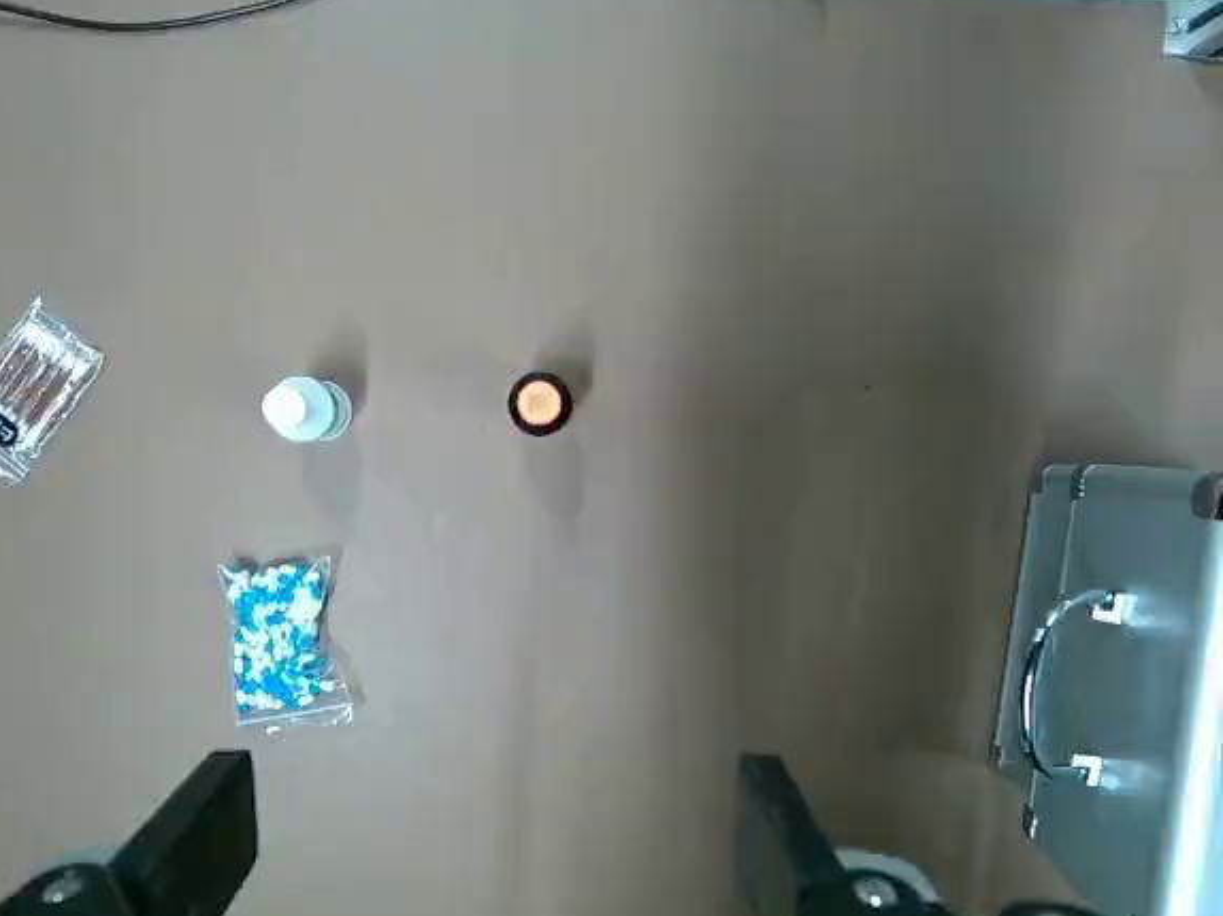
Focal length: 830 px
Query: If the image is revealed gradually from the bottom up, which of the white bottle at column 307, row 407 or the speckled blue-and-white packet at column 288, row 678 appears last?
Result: the white bottle
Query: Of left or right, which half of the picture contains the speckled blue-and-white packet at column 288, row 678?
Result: left
